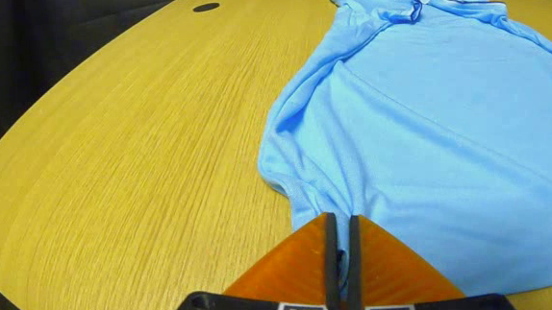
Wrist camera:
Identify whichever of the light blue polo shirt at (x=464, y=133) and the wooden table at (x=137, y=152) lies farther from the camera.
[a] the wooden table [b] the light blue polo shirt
[a]

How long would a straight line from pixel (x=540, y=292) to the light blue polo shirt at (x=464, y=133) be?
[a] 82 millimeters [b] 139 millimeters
[b]

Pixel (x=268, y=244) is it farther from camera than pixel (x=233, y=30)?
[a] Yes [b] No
[b]

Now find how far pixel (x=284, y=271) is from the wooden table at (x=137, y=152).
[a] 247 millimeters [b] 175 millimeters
[b]

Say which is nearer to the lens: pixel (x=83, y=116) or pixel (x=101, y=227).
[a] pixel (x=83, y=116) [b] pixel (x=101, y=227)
[b]

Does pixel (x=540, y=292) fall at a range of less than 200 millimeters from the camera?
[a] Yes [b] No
[a]

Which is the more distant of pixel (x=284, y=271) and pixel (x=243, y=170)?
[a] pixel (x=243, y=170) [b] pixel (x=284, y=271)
[a]

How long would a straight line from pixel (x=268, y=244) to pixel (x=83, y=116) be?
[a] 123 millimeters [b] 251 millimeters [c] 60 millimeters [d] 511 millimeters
[b]

